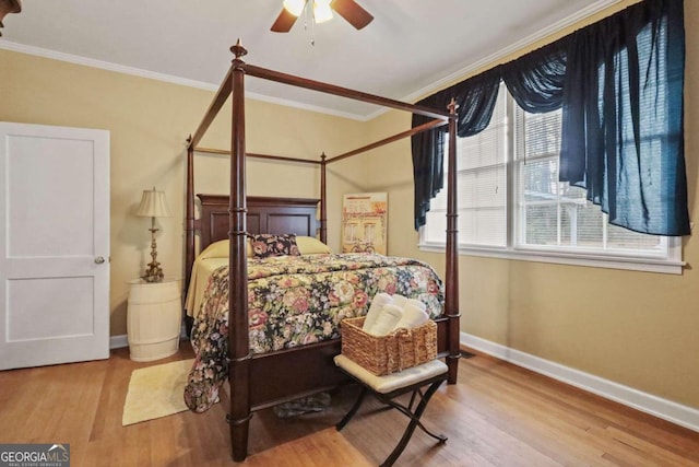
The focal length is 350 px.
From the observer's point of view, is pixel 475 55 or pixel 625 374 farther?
pixel 475 55

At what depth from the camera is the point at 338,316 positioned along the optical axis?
2.12 m

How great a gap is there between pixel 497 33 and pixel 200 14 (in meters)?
2.29

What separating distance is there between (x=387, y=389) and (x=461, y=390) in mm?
1054

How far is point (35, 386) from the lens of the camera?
253 centimetres

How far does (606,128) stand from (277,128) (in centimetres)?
325

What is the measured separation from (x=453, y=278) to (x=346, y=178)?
249cm

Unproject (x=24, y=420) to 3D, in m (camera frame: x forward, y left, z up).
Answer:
(2.08, 1.94, -1.12)

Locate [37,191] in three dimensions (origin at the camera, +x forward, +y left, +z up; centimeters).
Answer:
(290, 260, 35)

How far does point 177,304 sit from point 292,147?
7.30 feet

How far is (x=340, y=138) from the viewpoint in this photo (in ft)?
15.3

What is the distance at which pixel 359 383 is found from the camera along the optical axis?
187 centimetres

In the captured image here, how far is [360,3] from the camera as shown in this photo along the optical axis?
2426 mm

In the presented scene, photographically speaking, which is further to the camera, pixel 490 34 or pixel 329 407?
pixel 490 34

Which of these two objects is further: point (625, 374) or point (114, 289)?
point (114, 289)

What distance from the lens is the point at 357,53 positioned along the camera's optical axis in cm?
309

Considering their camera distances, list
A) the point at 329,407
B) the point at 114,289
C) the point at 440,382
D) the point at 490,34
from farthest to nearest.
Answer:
the point at 114,289 → the point at 490,34 → the point at 329,407 → the point at 440,382

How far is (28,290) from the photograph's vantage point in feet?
9.45

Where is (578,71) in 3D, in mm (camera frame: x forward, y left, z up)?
(2426, -1598, 1129)

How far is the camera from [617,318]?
2.35 meters

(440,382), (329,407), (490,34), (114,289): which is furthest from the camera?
(114,289)

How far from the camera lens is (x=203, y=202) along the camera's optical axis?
3.62 m

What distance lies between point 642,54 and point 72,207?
4367 mm
